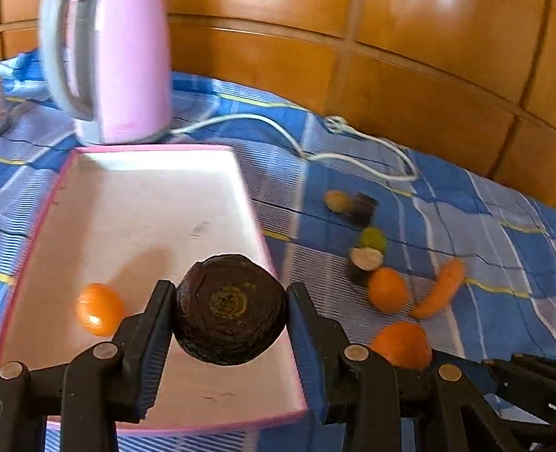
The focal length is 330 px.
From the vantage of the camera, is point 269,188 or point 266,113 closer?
point 269,188

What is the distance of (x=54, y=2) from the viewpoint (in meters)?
0.196

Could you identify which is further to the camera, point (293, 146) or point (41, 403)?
point (293, 146)

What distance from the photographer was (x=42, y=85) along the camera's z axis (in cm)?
48.4

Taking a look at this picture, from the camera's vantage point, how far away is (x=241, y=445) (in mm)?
163

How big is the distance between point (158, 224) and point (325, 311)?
0.556 feet

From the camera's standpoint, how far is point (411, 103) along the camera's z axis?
520mm

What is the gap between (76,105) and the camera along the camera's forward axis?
0.291 meters

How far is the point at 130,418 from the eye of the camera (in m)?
0.063

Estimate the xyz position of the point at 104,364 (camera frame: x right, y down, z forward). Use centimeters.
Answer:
(-4.2, 3.6, 6.8)

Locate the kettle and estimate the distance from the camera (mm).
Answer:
(122, 47), 292 mm

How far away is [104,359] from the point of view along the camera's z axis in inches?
2.73

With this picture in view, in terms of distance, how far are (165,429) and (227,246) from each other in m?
0.173

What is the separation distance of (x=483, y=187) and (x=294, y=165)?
0.391 metres

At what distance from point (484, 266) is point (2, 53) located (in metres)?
1.018

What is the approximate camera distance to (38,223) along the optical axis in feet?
0.708

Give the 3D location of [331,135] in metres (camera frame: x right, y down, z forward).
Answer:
(0.094, -0.152, 0.532)

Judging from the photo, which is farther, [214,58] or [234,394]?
[214,58]
